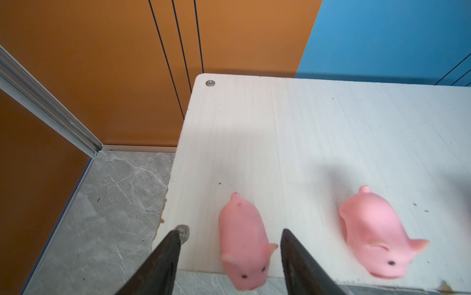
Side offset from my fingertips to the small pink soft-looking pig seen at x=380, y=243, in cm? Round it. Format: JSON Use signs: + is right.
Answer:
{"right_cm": 9}
